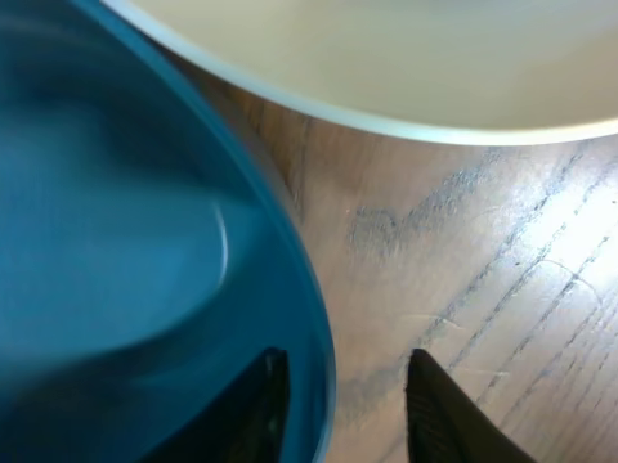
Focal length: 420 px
The camera sees the spot at <368, 435> at a depth of eighteen centimetres.
The spot at <525, 300> and the spot at <478, 85> differ in depth, and the closer of them is the spot at <478, 85>.
The camera sees the spot at <246, 95> at a depth of twelve centimetres.
The real-world distance between the spot at <368, 435> and the spot at <541, 279> is approximately ten centimetres.
Straight-line distance, the spot at <152, 278> to the spot at <246, 95>: seven centimetres.
Along the camera's viewing axis, the spot at <161, 362> is sixteen centimetres out.
By my estimate, the spot at <541, 279> is fourteen centimetres from the camera.
